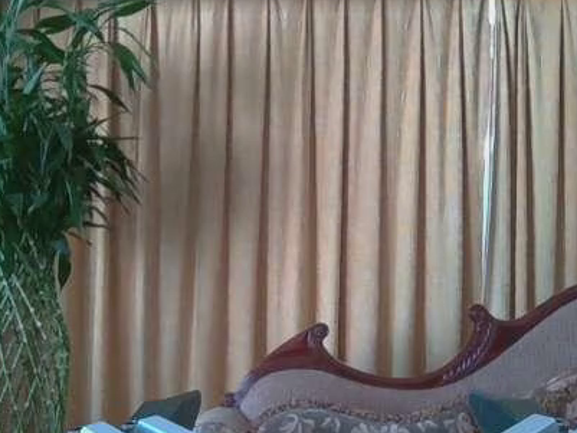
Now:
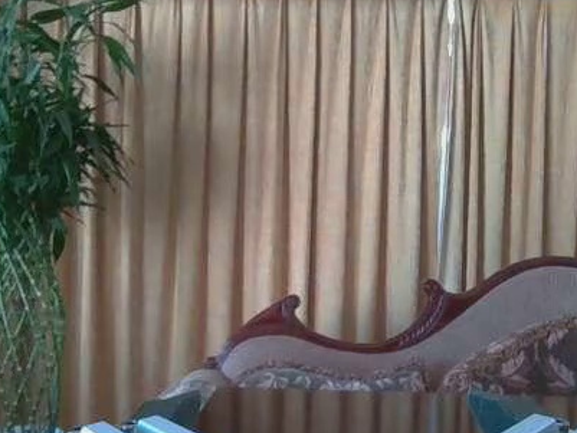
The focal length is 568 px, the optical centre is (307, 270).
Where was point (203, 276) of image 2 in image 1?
[224, 302]
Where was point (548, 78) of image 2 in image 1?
out of view
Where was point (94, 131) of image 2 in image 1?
[102, 145]
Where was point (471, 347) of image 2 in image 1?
[527, 383]
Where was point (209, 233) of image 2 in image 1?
[230, 255]
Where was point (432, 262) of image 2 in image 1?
[476, 285]
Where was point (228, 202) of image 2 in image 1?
[250, 221]
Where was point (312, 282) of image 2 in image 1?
[343, 309]
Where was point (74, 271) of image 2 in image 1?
[86, 298]
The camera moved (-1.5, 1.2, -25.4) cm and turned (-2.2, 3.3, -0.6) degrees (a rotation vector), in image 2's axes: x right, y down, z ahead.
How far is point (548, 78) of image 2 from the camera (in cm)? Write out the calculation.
Same point in image 1: out of view, so can't triangulate
Depth ≈ 283.4 cm
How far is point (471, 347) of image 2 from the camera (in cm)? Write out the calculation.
Same point in image 1: (527, 383)
Lens distortion: small
Without the rotation = (527, 383) rotated by (2.2, -3.3, 0.6) degrees = (488, 361)
Parallax in x = 488 − 471 = 17 px
Pixels from centre = 488 − 307 = 181 px
Depth = (focal length × move right − pixels from centre × move ahead) ÷ parallax = (568 × (-1.5) − 181 × (-25.4)) ÷ 17 = (-852 − (-4597.4)) ÷ 17 = 3745.4 ÷ 17 = 220.3 cm
